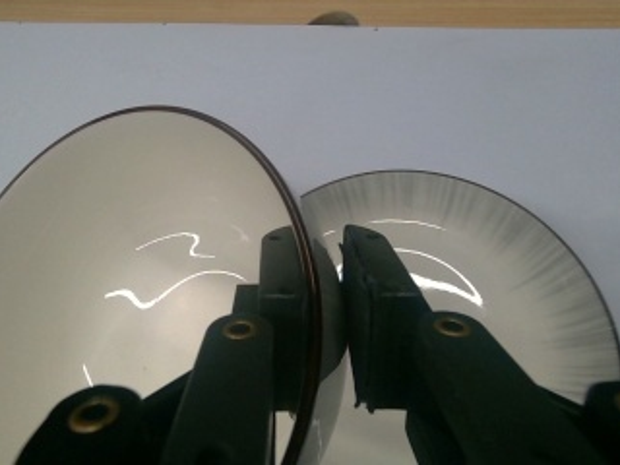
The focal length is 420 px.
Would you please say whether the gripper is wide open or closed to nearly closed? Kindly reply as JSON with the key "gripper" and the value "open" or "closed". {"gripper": "closed"}
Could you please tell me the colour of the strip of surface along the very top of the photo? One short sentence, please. The strip along the top is light brown.
Between point <200, 64> and point <266, 140>, which is further from where the shot was taken? It would be point <200, 64>.
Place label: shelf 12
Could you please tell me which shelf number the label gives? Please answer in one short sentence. The label gives shelf 12.
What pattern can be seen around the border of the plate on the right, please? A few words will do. Grey streaks radiating outward
Please determine how far apart the plate near <495, 262> and point <243, 365> are. It's about 185 mm.
